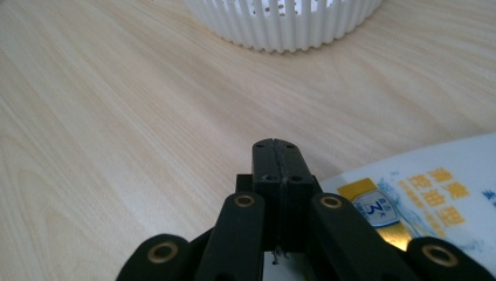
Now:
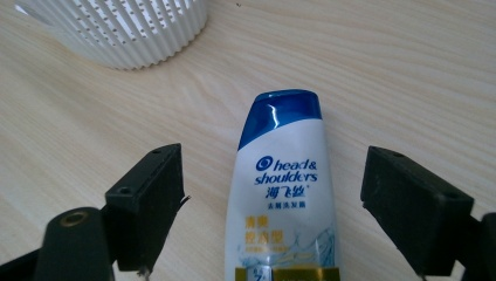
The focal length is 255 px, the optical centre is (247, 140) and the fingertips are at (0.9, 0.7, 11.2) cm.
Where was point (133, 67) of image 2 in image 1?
[285, 49]
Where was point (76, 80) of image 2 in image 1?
[208, 63]
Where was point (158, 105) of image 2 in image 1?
[320, 103]
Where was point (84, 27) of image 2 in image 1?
out of view
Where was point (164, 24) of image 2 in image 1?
out of view
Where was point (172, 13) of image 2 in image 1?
out of view
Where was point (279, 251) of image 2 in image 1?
out of view
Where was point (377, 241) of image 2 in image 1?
out of view
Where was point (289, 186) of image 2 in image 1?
out of view
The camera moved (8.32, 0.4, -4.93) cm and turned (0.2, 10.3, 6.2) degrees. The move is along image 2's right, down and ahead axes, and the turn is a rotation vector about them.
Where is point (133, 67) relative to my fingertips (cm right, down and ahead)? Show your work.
Same point in image 1: (285, 49)
Lens distortion: small
Corrected for the turn = (285, 49) rotated by (-0.2, -10.3, -6.2) degrees = (229, 50)
Shift in x = 229 − 133 = 96 px
Pixels from centre = 229 − 247 = -18 px
Depth = (focal length × move right − pixels from centre × move ahead) / shift = (255 × 8.32 − (-18) × (-4.93)) / 96 = (2121.6 − 88.74) / 96 = 2032.86 / 96 = 21.2 cm
Right of the camera = (x − centre x) × depth / focal length = (133 − 247) × 21.2 / 255 = -9.5 cm
Down from the camera = (y − centre y) × depth / focal length = (67 − 140) × 21.2 / 255 = -6.1 cm
From the fingertips = (right, down, depth) − fingertips = (-9.5, -6.1, 21.2) − (0.9, 0.7, 11.2) = (-10.4, -6.8, 10.0) cm
Between the fingers? no
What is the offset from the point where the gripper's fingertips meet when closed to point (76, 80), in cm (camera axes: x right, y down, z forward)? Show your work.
Same point in image 1: (208, 63)
Lens distortion: small
Corrected for the turn = (208, 63) rotated by (-0.2, -10.3, -6.2) degrees = (151, 68)
Shift in x = 151 − 76 = 75 px
Pixels from centre = 151 − 247 = -96 px
Depth = (focal length × move right − pixels from centre × move ahead) / shift = (255 × 8.32 − (-96) × (-4.93)) / 75 = (2121.6 − 473.28) / 75 = 1648.32 / 75 = 22.0 cm
Right of the camera = (x − centre x) × depth / focal length = (76 − 247) × 22.0 / 255 = -14.8 cm
Down from the camera = (y − centre y) × depth / focal length = (80 − 140) × 22.0 / 255 = -5.2 cm
From the fingertips = (right, down, depth) − fingertips = (-14.8, -5.2, 22.0) − (0.9, 0.7, 11.2) = (-15.7, -5.9, 10.8) cm
Between the fingers? no
